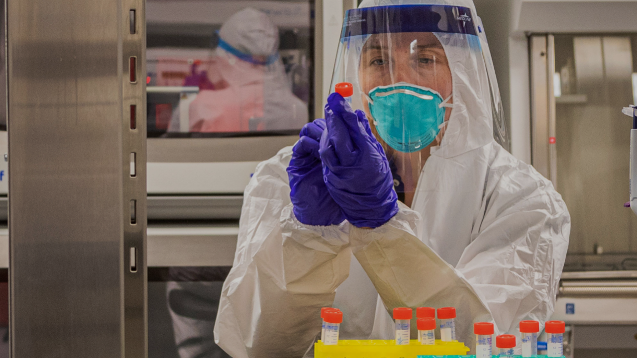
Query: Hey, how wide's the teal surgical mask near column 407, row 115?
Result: 12.2 centimeters.
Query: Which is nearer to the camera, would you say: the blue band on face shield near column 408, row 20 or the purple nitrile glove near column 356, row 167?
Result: The purple nitrile glove.
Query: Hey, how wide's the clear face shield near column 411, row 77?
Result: 30.9 centimeters.
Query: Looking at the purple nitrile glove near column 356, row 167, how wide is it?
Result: 8.3 centimeters.
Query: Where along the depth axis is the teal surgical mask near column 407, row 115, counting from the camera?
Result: 124.4 centimeters.
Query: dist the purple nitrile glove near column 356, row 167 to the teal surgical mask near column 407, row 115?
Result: 25.1 centimeters.
